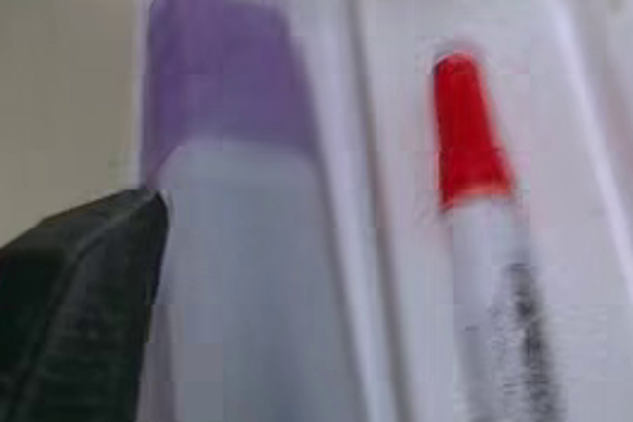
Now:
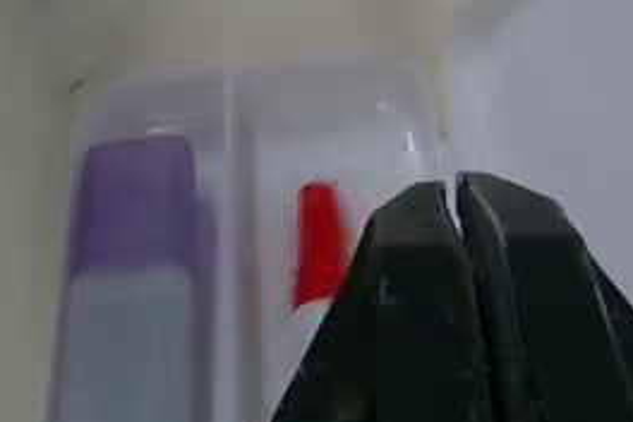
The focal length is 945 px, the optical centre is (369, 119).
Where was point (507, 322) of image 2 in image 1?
on the gripper
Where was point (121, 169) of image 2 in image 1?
[218, 29]
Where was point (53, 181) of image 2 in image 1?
[121, 50]
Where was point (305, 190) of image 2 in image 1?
[436, 60]
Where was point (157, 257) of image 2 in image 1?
[270, 136]
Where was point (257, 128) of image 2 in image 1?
out of view
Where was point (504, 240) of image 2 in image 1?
on the gripper
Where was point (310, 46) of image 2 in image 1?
out of view
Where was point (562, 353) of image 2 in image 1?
on the gripper
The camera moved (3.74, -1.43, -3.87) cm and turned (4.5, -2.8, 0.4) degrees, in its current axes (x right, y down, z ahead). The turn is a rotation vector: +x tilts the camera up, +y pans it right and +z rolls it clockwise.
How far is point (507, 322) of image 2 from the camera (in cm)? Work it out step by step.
Match in image 1: it moves with the camera, so can't triangulate
Estimated depth ≈ 7.0 cm
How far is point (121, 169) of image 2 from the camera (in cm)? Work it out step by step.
Match in image 1: (218, 29)
Lens distortion: small
Corrected for the turn = (218, 29) rotated by (-4.5, 2.8, -0.4) degrees = (265, 105)
Parallax in x = 265 - 121 = 144 px
Pixels from centre = 265 - 369 = -104 px
Depth = (focal length × move right - pixels from centre × move ahead) / parallax = (945 × 3.74 - (-104) × (-3.87)) / 144 = (3534.3 - 402.48) / 144 = 3131.82 / 144 = 21.7 cm
